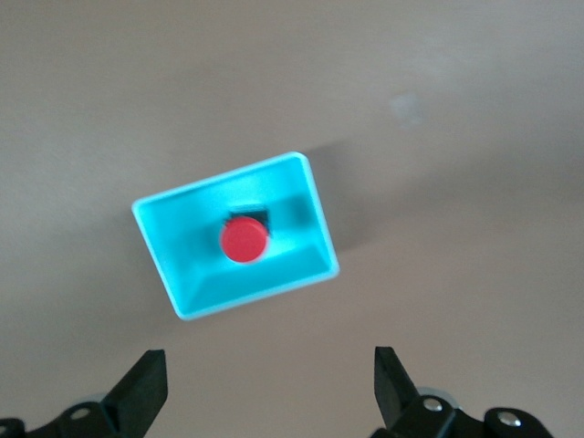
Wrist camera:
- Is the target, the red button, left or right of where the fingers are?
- Left.
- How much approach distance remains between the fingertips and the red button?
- ~12.0 centimeters.
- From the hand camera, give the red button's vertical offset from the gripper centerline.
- 4.1 centimeters up.
